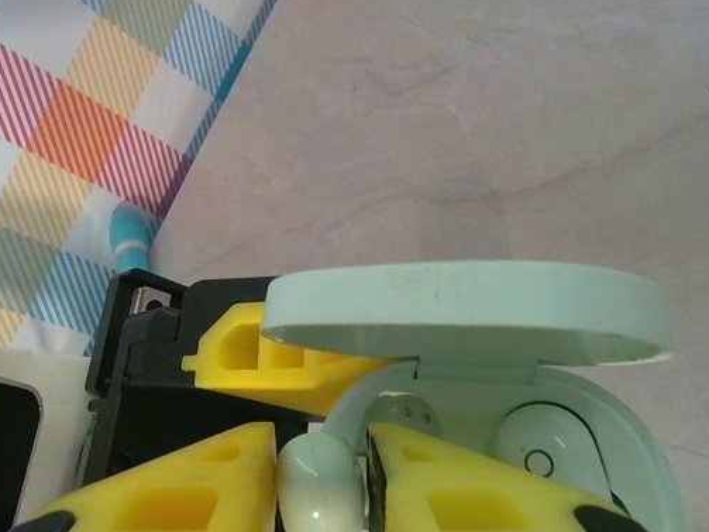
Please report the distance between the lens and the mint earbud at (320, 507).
89mm, roughly.
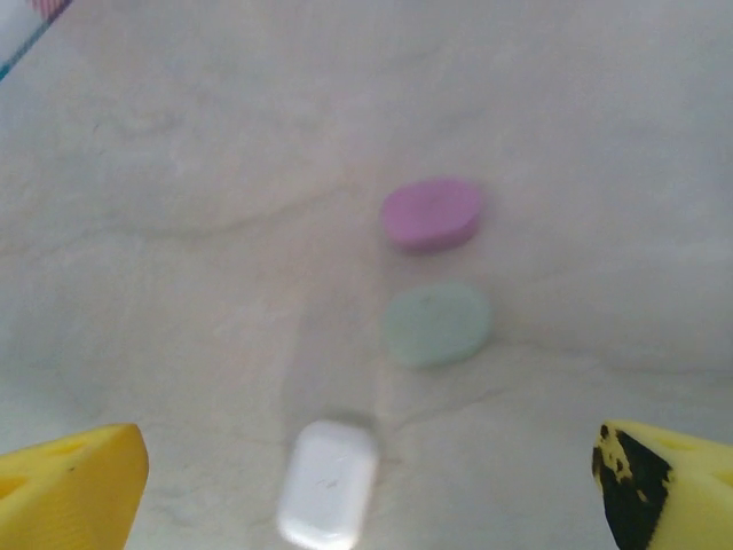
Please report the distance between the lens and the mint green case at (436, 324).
234mm, roughly.
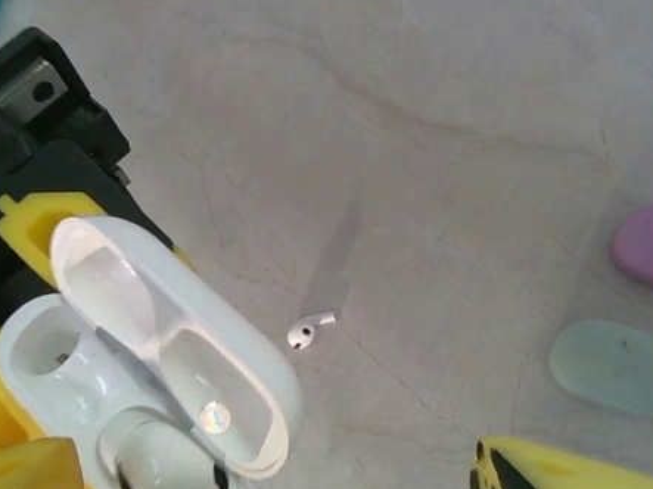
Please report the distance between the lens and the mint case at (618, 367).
295mm, roughly.
